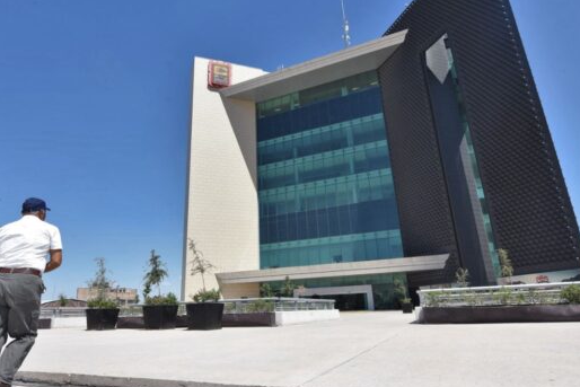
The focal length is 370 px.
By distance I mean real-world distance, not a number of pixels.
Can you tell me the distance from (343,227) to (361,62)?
1777cm

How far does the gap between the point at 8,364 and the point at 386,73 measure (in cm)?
4060

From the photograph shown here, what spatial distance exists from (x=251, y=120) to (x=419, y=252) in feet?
78.3

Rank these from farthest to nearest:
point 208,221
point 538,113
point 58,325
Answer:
1. point 208,221
2. point 538,113
3. point 58,325

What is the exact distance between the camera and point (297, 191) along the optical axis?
3897 cm

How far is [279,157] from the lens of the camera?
41.4 metres

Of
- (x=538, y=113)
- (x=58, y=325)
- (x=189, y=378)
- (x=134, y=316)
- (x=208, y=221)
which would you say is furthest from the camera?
(x=208, y=221)

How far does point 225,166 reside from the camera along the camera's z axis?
39.4 metres

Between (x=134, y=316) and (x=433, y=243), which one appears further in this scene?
(x=433, y=243)

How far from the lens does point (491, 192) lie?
29.2 meters

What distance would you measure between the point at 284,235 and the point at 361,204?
8343 mm

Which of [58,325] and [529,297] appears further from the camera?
[58,325]

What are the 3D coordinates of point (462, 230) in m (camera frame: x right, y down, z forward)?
(13.62, 2.97, 30.02)

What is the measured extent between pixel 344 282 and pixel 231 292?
1103cm

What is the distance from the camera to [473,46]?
31279mm

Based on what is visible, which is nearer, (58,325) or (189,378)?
(189,378)

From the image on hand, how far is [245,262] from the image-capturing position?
37.1m

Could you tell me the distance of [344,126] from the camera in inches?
1553

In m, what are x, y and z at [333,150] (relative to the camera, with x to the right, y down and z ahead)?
(4.52, -4.53, 39.06)

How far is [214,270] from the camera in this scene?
35.5 metres

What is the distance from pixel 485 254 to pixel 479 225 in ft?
7.47

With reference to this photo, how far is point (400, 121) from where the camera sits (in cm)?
3616

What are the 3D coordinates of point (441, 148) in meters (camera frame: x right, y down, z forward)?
(13.04, -3.90, 32.50)
